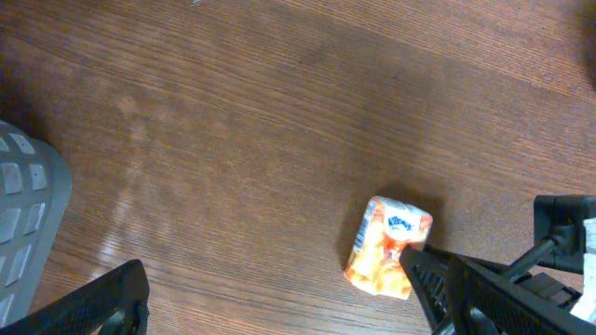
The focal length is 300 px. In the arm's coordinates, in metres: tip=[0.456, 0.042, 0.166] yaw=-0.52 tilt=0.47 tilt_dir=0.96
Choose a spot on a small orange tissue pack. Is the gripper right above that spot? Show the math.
Small orange tissue pack: at (396, 222)
Where the gripper would land: (288, 209)
Gap right in the image ≈ 0.089 m
Gap up in the image ≈ -0.008 m
Image right, in the arm's axes = (cos(yaw), sin(yaw)) = (cos(-0.52), sin(-0.52)) = (0.868, -0.497)
Image up, in the arm's axes = (-sin(yaw), cos(yaw)) = (0.497, 0.868)
Move = gap right · image right + gap up · image up = 0.089 · (0.868, -0.497) + (-0.008) · (0.497, 0.868) = (0.073, -0.051) m
New position = tip + move = (0.456, 0.042) + (0.073, -0.051) = (0.529, -0.009) m
Length of the move = √(0.073² + (-0.051)²) = 0.089 m
Lined up (within 0.02 m)? 0.089 ≥ 0.02, so no
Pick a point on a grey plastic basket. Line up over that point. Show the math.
Grey plastic basket: at (35, 178)
Where the gripper would land: (288, 209)
Gap right in the image ≈ -0.172 m
Gap up in the image ≈ 0.027 m
Image right, in the arm's axes = (cos(yaw), sin(yaw)) = (cos(-0.52), sin(-0.52)) = (0.868, -0.497)
Image up, in the arm's axes = (-sin(yaw), cos(yaw)) = (0.497, 0.868)
Move = gap right · image right + gap up · image up = -0.172 · (0.868, -0.497) + 0.027 · (0.497, 0.868) = (-0.136, 0.109) m
New position = tip + move = (0.456, 0.042) + (-0.136, 0.109) = (0.320, 0.151) m
Length of the move = √((-0.136)² + 0.109²) = 0.174 m
Lined up already (within 0.02 m)? 0.174 ≥ 0.02, so no
